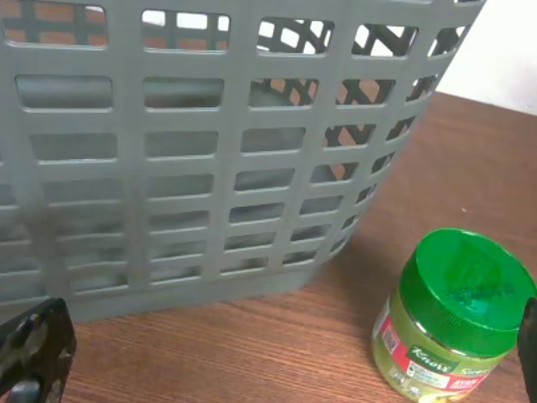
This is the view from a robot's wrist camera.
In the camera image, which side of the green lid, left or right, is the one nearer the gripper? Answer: left
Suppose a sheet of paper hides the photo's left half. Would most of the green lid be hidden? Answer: no
